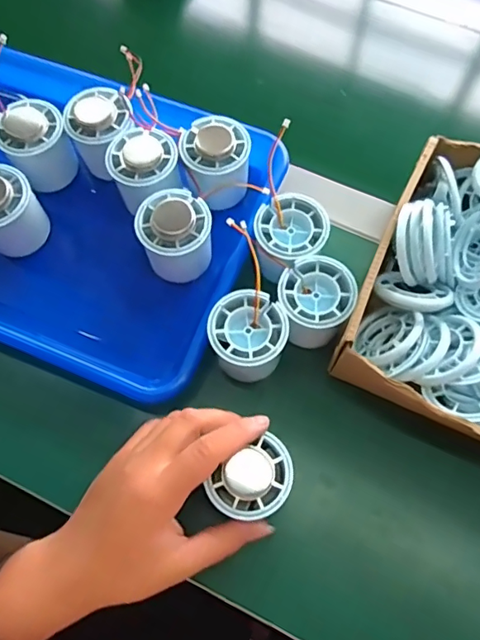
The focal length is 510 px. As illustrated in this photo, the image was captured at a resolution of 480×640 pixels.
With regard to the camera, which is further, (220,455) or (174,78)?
(174,78)

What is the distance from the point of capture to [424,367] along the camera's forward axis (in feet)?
1.111

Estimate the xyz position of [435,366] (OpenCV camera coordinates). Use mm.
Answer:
(129, 31, 336)

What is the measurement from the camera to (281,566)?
0.344 m

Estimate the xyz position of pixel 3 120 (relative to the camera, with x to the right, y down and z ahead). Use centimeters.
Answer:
(-18.5, -15.7, 41.0)

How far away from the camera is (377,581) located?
1.114ft

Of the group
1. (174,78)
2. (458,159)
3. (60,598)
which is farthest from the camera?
(174,78)

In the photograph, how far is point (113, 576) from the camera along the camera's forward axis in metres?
0.300

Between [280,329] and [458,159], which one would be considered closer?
[280,329]

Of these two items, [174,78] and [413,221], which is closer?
[413,221]

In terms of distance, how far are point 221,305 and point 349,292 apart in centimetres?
9.1

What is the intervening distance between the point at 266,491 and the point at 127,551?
3.48 inches

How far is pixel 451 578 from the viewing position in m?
0.340

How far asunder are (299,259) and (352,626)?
251 mm

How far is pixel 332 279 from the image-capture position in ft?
1.213

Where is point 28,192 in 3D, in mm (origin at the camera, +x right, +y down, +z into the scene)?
(-160, -96, 393)

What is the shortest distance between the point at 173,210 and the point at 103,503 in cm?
20.5

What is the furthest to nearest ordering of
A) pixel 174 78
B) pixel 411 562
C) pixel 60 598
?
pixel 174 78
pixel 411 562
pixel 60 598

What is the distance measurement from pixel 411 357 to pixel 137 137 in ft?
0.869

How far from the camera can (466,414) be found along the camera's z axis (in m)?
0.318

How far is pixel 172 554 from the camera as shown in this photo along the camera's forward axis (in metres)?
0.304

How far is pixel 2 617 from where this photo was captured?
0.974 feet

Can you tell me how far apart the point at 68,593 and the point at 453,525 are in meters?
0.257
